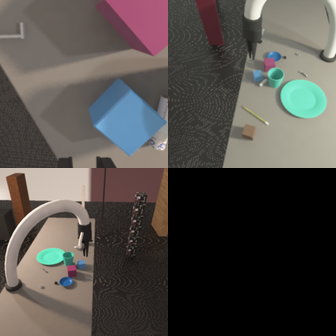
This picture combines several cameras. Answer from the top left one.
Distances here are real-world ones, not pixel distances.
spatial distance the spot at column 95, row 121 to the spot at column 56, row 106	5.0 centimeters.
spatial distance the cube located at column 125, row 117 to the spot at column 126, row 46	6.6 centimeters.
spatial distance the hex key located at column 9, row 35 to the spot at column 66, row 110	8.9 centimeters.
